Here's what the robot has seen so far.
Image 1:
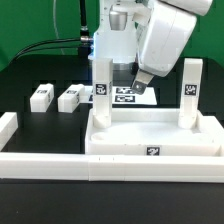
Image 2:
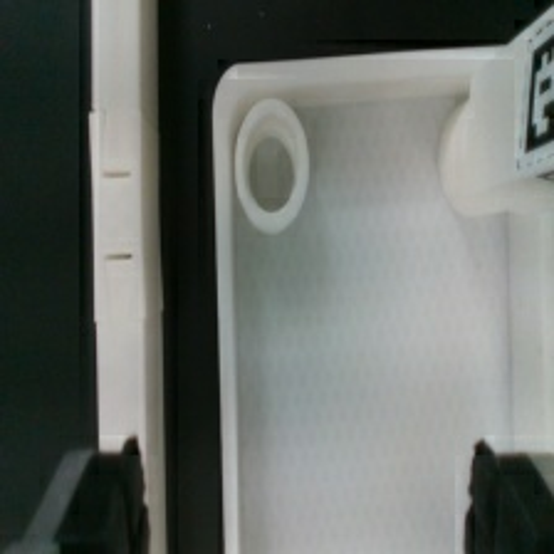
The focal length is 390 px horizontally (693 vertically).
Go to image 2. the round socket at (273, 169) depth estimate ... 198 millimetres
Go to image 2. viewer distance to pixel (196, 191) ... 200 millimetres
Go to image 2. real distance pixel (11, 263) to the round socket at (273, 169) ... 133 millimetres
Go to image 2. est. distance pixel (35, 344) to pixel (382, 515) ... 181 millimetres
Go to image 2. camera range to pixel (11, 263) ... 195 millimetres
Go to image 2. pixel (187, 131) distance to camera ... 199 millimetres
